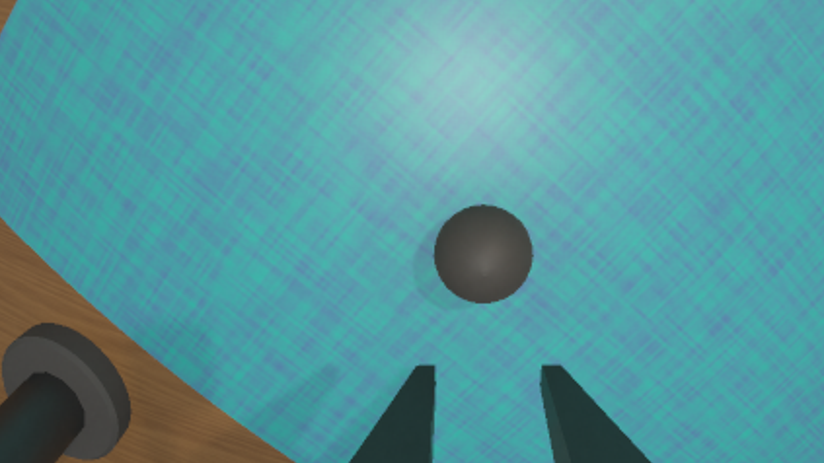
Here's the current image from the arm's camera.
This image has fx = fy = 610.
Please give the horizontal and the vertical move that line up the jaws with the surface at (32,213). Left: 24.6 cm, up: 1.2 cm
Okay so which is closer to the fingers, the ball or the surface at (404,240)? The ball
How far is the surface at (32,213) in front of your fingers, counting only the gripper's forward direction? ~12.3 cm
